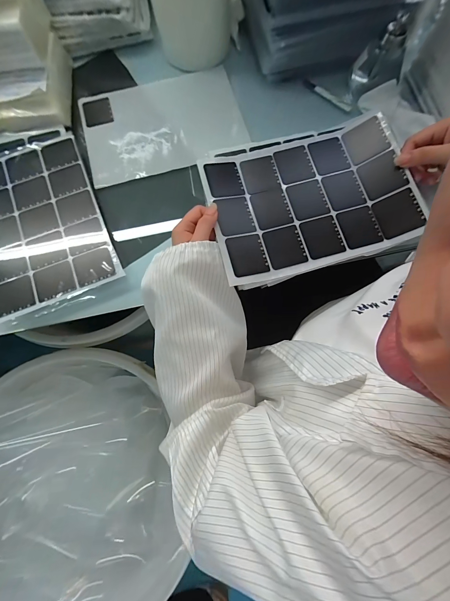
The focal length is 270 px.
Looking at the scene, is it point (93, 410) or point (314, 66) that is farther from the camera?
point (93, 410)

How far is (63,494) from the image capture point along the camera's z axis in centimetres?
57.4

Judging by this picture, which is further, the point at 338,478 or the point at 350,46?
the point at 350,46

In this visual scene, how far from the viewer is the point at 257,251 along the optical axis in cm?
36.2

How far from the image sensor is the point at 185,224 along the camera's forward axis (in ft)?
1.164

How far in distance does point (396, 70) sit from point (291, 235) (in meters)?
0.345

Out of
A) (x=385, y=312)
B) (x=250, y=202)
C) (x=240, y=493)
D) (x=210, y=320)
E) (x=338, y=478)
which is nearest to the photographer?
(x=338, y=478)

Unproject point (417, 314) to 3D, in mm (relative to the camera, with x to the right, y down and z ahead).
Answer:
(65, 5, 93)

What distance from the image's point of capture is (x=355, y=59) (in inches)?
18.34

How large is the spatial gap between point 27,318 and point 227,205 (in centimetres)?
32.3

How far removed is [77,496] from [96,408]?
17.8 centimetres

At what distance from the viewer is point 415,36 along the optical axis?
0.462 m

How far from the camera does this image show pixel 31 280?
39.5 centimetres

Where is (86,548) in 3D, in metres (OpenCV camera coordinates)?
(-0.282, 0.503, 0.554)

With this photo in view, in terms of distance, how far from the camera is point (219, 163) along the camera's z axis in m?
0.392

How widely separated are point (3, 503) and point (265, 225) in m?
0.721

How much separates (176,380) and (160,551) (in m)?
0.535

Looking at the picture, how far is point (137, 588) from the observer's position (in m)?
0.547

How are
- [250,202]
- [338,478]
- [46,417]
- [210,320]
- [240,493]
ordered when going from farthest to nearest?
[46,417], [250,202], [210,320], [240,493], [338,478]

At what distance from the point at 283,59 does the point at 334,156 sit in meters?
0.205

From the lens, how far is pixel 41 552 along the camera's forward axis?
54.8 centimetres

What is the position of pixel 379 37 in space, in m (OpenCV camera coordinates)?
(0.235, -0.399, 0.415)
